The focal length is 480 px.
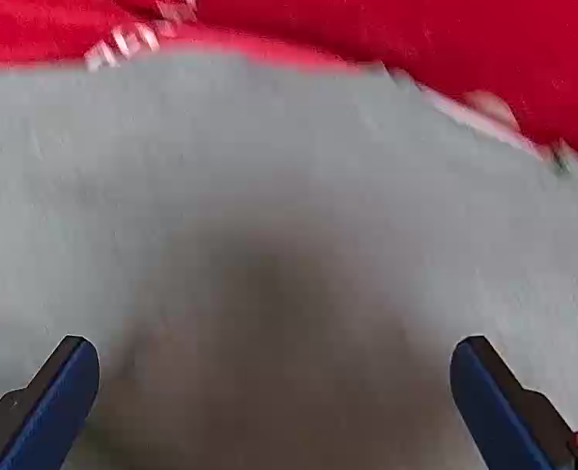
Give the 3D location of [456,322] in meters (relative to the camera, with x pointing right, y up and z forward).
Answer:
(0.069, -0.036, 0.188)

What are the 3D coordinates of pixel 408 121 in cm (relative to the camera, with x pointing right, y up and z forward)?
(7.2, 6.7, 27.7)

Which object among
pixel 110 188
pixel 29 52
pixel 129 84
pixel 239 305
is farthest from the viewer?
pixel 29 52

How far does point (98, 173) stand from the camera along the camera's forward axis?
0.676 ft

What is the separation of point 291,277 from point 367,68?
18.2 centimetres

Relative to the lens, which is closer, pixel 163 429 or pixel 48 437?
pixel 48 437

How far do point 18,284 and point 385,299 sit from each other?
5.64 inches

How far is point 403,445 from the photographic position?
15.0 centimetres

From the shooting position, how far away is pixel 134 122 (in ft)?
0.771

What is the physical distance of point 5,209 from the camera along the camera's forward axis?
17.8cm

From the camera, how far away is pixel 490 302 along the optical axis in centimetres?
19.8

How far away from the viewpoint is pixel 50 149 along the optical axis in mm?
213

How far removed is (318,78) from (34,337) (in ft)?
0.725

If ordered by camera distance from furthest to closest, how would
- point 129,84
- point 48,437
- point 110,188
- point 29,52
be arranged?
1. point 29,52
2. point 129,84
3. point 110,188
4. point 48,437

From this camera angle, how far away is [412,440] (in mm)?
152

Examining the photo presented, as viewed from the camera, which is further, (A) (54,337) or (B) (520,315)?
(B) (520,315)

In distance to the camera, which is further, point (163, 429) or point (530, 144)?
point (530, 144)

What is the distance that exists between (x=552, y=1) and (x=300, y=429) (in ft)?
0.848

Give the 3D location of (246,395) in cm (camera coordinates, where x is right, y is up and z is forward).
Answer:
(-1.4, -5.4, 15.4)

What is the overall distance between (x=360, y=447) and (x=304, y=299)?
6.0 centimetres

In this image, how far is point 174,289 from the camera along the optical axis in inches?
6.88

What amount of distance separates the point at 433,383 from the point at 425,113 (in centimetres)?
18.2

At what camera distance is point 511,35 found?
0.820 feet
